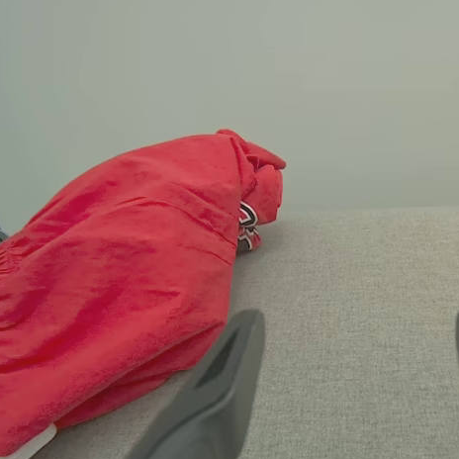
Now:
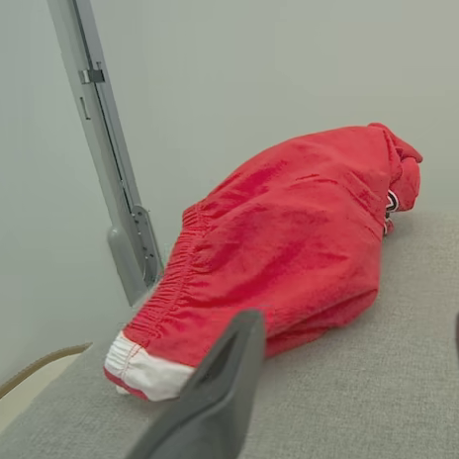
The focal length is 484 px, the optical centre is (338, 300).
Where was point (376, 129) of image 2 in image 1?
[223, 136]
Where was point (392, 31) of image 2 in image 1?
[256, 26]
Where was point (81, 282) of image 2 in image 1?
out of view
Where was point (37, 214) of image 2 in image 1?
out of view
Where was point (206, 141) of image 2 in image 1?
[68, 155]
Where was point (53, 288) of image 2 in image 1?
out of view
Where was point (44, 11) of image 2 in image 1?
out of view
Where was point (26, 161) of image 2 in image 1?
out of view
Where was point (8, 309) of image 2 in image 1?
out of view
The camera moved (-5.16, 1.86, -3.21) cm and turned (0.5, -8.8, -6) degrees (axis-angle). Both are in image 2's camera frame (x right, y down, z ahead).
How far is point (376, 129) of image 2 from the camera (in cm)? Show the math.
Same point in image 1: (223, 136)
Lens distortion: small
Corrected for the turn = (223, 136) rotated by (-0.5, 8.8, 6) degrees = (316, 137)
Parallax in x = 316 - 376 = -60 px
Pixels from centre = 316 - 338 = -22 px
Depth = (focal length * move right - pixels from centre * move ahead) / parallax = (484 * (-5.16) - (-22) * (-3.21)) / (-60) = (-2497.44 - 70.62) / (-60) = -2568.06 / (-60) = 42.8 cm
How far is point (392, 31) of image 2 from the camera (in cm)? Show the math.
Same point in image 1: (256, 26)
Lens distortion: small
Corrected for the turn = (256, 26) rotated by (-0.5, 8.8, 6) degrees = (359, 31)
Parallax in x = 359 - 392 = -33 px
Pixels from centre = 359 - 338 = 21 px
Depth = (focal length * move right - pixels from centre * move ahead) / parallax = (484 * (-5.16) - 21 * (-3.21)) / (-33) = (-2497.44 - (-67.41)) / (-33) = -2430.03 / (-33) = 73.6 cm
